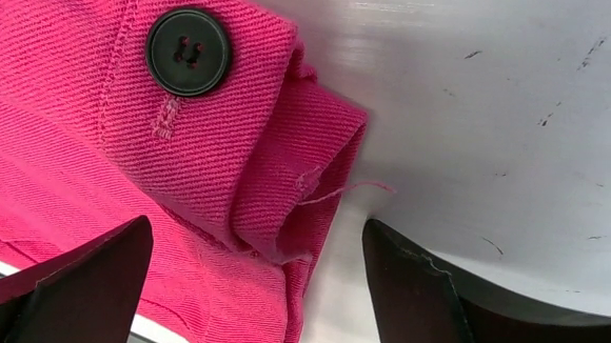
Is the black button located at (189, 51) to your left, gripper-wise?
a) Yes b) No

a) Yes

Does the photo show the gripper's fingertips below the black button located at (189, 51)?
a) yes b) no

a) yes

